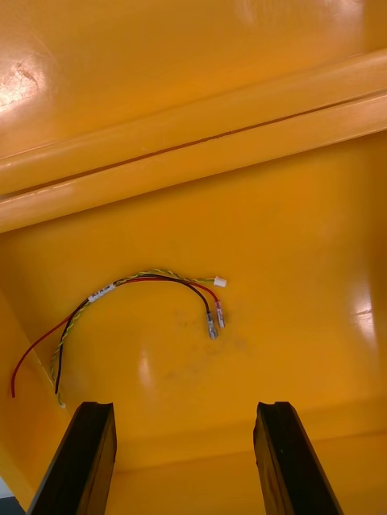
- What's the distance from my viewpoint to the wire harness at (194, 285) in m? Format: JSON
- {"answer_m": 0.234}
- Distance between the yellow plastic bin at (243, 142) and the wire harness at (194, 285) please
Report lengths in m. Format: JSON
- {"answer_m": 0.120}
